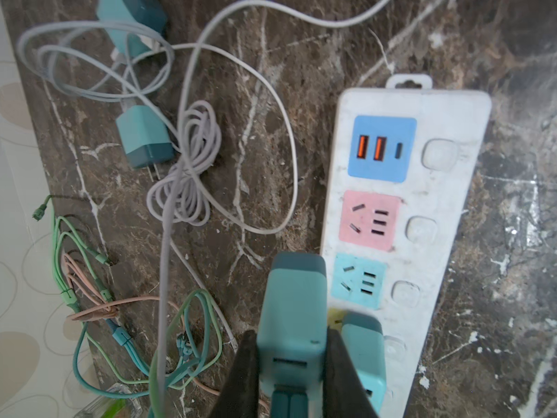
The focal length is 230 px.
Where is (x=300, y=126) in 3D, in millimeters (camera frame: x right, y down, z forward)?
(18, -60, 182)

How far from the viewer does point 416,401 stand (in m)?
0.195

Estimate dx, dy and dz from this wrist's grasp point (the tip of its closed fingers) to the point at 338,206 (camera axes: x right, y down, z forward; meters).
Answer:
(0.035, -0.052, 0.059)

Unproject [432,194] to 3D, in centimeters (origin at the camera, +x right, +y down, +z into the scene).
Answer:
(9.0, -0.8, 13.0)

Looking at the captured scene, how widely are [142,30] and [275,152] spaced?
12.6cm

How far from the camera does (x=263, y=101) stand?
189 mm

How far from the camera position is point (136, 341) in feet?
1.145

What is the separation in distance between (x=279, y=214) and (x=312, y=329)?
0.440ft

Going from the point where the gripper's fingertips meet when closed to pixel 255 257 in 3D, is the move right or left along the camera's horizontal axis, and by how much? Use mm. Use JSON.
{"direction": "left", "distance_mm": 27}

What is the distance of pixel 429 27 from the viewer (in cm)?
13.6

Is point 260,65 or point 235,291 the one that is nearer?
point 260,65

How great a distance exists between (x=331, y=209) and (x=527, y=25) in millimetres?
141

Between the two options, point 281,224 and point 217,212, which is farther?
point 217,212

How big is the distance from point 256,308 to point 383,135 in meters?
0.193

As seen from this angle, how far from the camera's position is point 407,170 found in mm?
133

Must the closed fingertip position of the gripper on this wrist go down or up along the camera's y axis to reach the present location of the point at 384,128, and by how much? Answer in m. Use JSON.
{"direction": "up", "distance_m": 0.094}

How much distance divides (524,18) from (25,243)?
58.3 centimetres

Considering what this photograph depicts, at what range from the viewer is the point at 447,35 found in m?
0.134

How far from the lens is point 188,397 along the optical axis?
0.329m

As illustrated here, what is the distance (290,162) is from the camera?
19.2 centimetres

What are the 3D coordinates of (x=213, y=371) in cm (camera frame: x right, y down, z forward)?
(-8.0, 18.8, 29.4)

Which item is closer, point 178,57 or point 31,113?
point 178,57

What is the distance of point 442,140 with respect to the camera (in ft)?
0.400

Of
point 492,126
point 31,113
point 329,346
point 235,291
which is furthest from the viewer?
point 31,113

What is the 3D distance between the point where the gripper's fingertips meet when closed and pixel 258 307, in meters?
0.153

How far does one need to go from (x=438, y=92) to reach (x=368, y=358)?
0.470 feet

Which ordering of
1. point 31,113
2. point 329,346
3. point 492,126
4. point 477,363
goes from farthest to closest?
1. point 31,113
2. point 477,363
3. point 492,126
4. point 329,346
